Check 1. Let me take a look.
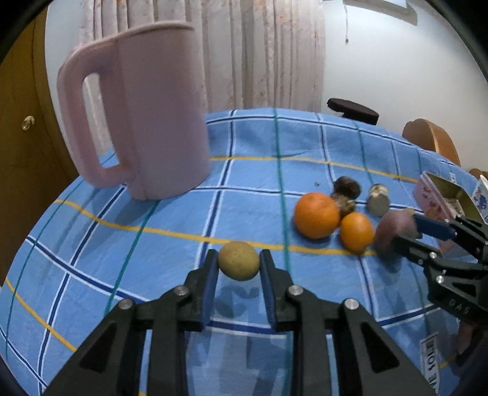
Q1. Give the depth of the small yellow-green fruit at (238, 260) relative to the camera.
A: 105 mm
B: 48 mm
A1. A

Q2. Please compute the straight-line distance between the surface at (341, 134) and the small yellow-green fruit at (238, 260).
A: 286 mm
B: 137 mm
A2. A

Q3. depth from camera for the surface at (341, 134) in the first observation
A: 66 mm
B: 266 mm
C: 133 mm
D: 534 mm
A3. B

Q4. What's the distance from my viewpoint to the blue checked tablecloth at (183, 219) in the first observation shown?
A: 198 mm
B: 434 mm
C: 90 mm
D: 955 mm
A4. A

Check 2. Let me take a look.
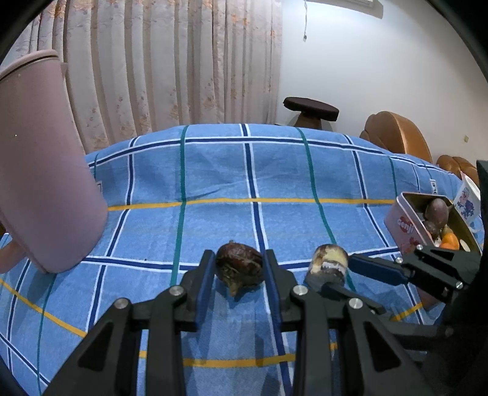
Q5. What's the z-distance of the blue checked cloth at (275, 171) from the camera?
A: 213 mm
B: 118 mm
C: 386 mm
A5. A

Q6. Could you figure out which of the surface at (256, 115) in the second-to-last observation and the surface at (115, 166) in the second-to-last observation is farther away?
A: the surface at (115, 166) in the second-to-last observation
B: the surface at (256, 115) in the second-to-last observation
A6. B

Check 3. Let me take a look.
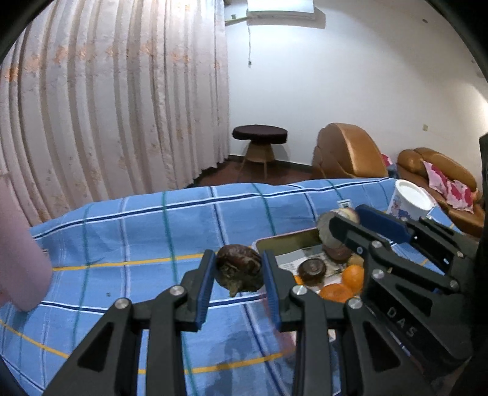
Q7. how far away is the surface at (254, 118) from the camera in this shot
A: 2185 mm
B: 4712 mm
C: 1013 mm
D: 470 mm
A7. A

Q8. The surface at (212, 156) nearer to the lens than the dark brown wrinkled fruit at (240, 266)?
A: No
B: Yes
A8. A

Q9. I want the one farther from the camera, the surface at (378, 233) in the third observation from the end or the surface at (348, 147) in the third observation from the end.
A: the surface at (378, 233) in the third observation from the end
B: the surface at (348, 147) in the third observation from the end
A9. B

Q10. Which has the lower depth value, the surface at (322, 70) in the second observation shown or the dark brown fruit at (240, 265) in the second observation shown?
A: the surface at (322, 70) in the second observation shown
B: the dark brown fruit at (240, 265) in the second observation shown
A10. B

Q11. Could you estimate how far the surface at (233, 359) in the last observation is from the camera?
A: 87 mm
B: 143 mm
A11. B

